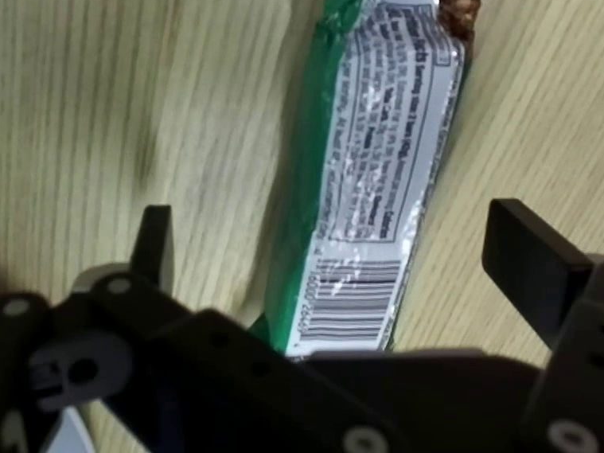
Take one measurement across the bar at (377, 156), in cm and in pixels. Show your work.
Real span ≈ 4.1 cm
Opposite edges: (292, 141), (438, 167)
Span in pixels = √((438 − 292)² + (167 − 141)²) = 148 px
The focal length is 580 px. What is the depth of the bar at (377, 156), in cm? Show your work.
Depth = focal length × real span / span in pixels = 580 × 4.1 / 148 = 16.1 cm
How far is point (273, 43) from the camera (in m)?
0.170
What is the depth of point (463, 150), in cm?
19.1
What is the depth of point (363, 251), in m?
0.170
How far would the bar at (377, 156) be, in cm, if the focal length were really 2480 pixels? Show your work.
Depth = focal length × real span / span in pixels = 2480 × 4.1 / 148 = 68.7 cm
